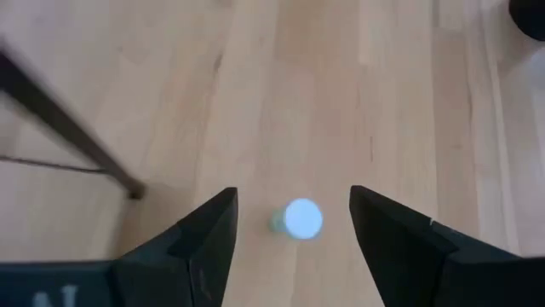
which is nearer, the white-capped bottle at (299, 218) or pixel (473, 135)
Answer in a sentence.
Of pixel (473, 135) and the white-capped bottle at (299, 218), the one nearer the lens is the white-capped bottle at (299, 218).
Out of pixel (101, 293) and pixel (376, 267), which one is the farther away? Answer in a sentence.
Seen from the camera, of pixel (101, 293) and pixel (376, 267) the further one is pixel (376, 267).
What distance separates pixel (434, 257) from the camera? Use inches. Answer in a sentence.
Judging by eye, pixel (434, 257) is 2.4 in from the camera.
Tell me the distance from the viewpoint to pixel (121, 207). Use inches. Answer in a sentence.
Seen from the camera, pixel (121, 207) lies at a depth of 7.1 in.
Along the viewing direction, how far away is pixel (429, 70)? Use inches. Answer in a sentence.
The distance from the camera to pixel (429, 70) is 12.6 in.
Compute the depth of pixel (468, 34) in camera coordinates. Use inches. Answer in a sentence.
Pixel (468, 34) has a depth from the camera of 13.6 in.
In the actual world, pixel (434, 257) is how far from the white-capped bottle at (299, 218)? Use inches. Answer in a sentence.
The distance from pixel (434, 257) to the white-capped bottle at (299, 218) is 4.8 in.
